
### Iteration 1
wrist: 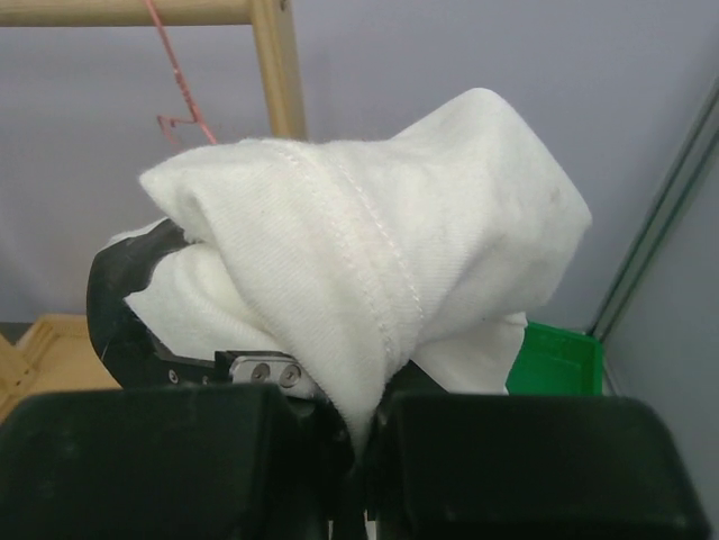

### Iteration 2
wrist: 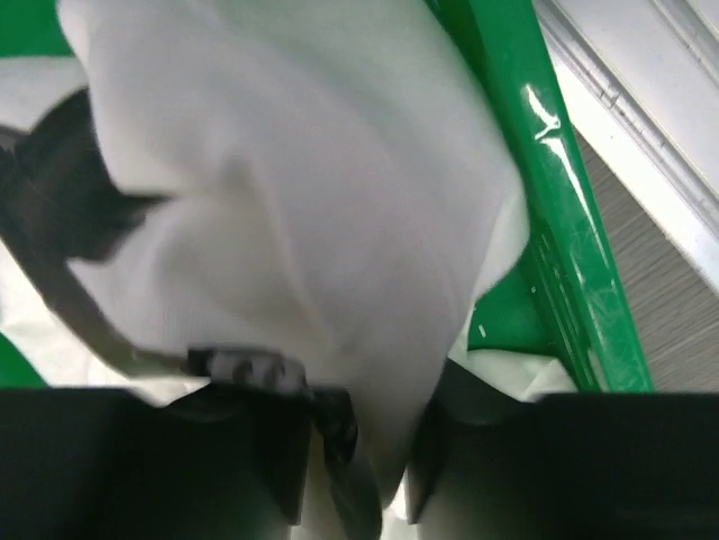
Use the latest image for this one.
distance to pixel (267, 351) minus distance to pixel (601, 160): -7.5 cm
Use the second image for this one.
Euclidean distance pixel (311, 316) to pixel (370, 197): 2.7 cm
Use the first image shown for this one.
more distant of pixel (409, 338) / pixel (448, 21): pixel (448, 21)
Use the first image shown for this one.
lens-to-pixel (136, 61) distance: 50.3 cm
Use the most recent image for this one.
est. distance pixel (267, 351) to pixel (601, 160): 14.2 cm
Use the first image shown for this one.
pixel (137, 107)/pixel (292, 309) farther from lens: pixel (137, 107)
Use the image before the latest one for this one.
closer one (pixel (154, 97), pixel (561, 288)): pixel (154, 97)
